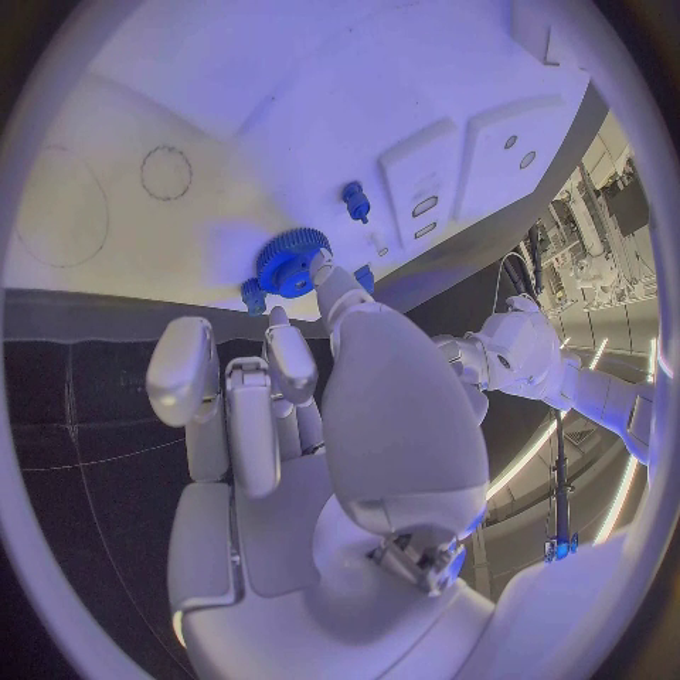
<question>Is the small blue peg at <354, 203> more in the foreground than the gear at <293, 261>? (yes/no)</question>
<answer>yes</answer>
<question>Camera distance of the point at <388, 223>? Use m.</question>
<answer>0.150 meters</answer>
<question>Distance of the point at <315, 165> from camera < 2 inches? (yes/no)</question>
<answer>no</answer>
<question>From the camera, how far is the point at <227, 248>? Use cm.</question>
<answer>10.7 centimeters</answer>
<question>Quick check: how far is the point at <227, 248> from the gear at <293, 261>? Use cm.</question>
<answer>4.6 centimeters</answer>
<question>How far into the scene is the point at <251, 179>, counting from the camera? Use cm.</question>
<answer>7.5 centimeters</answer>
